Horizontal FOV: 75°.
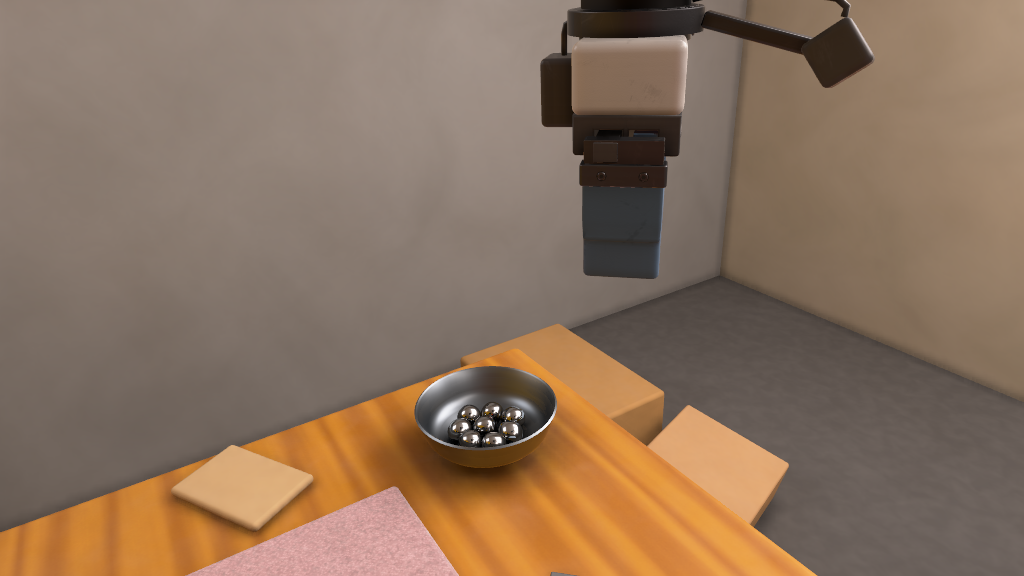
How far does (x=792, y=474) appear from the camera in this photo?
68.67 inches

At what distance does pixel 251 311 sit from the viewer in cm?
182.5

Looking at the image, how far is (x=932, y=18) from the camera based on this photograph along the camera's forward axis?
192.1 centimetres

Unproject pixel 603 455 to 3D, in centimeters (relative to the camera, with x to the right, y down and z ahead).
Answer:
(9.6, 17.5, 69.2)

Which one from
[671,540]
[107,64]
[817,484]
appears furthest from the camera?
[817,484]

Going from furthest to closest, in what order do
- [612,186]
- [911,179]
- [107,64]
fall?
[911,179] → [107,64] → [612,186]

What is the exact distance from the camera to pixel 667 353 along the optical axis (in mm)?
2320

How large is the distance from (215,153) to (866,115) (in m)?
1.972

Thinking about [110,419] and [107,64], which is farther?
[110,419]

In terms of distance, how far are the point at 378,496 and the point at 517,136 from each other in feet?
5.270

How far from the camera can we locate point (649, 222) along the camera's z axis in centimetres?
32.6

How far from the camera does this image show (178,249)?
1669 mm

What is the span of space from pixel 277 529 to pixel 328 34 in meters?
1.400

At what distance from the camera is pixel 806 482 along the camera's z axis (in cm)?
171.5

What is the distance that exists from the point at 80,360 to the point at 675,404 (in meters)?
1.633

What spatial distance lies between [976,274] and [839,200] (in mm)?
487

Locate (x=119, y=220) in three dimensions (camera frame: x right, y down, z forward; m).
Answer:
(-0.934, -0.161, 1.577)

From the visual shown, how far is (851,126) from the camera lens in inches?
87.06

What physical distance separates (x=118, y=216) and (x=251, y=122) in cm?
38.3

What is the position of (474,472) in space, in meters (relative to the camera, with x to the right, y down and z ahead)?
(-0.038, 0.188, 0.677)

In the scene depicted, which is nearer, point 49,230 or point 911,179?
point 49,230

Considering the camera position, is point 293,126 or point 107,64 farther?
point 293,126

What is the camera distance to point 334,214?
185.7 cm
